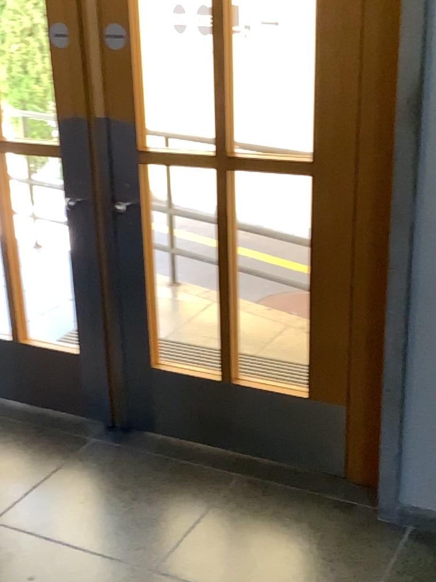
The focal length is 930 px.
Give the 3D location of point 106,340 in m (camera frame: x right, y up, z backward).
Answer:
(-0.47, -0.21, -3.92)

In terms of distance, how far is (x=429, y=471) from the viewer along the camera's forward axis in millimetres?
3226

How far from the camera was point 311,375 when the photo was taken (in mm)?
3522

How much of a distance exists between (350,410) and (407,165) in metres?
0.94

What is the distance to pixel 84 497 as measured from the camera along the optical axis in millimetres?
3500

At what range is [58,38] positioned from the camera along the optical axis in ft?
11.6

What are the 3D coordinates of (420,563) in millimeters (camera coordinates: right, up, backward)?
(671, -901, -3073)

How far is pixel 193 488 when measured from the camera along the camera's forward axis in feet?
11.6

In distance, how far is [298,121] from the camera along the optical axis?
128 inches

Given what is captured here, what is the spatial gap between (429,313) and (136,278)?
1250 millimetres

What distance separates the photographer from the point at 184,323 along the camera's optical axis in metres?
4.75

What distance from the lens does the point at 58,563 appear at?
10.2ft

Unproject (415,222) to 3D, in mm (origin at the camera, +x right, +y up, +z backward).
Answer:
(629, 217, -3010)

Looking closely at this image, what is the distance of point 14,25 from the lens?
11.8 ft

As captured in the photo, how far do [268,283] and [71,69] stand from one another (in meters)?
1.10
